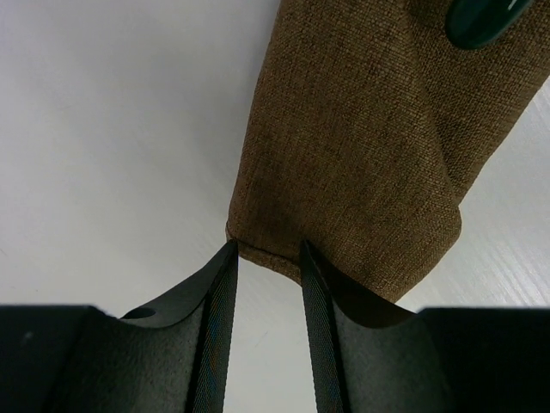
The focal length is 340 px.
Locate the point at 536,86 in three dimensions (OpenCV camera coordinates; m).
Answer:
(0.081, -0.038, 0.104)

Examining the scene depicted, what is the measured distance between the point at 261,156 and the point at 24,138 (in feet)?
0.41

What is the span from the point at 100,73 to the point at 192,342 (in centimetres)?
13.0

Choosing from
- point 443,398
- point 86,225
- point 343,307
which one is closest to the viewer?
point 443,398

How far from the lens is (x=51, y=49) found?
0.467 ft

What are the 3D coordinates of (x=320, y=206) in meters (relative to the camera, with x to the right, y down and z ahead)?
(0.017, -0.001, 0.132)

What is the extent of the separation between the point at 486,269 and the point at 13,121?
23.7cm

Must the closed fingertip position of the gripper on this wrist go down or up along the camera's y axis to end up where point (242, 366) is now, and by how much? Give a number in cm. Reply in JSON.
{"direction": "down", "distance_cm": 8.4}

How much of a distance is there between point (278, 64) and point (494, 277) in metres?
0.14

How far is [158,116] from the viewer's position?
0.15 meters

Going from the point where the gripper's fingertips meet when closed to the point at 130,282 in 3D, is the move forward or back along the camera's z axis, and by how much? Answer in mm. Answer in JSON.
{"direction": "forward", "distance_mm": 49}

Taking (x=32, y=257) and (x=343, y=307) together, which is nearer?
(x=343, y=307)

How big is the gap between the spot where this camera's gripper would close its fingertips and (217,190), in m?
0.04

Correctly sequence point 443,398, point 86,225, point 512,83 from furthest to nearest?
point 86,225, point 512,83, point 443,398

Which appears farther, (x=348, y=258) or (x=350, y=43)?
(x=348, y=258)

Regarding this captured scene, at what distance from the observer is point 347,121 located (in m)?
0.12

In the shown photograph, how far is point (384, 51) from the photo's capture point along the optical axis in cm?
10.2

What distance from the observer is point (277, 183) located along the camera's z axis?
13.3cm

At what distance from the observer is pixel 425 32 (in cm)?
10.2

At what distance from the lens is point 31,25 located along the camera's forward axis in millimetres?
139

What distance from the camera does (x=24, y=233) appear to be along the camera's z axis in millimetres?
195

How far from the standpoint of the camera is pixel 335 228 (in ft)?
0.44

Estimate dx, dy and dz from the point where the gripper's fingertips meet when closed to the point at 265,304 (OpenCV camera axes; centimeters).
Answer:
(-0.2, 3.5, 3.9)

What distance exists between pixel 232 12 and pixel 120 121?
70 mm

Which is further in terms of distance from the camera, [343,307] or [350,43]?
[350,43]

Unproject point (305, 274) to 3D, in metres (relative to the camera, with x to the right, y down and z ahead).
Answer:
(0.011, 0.025, 0.129)
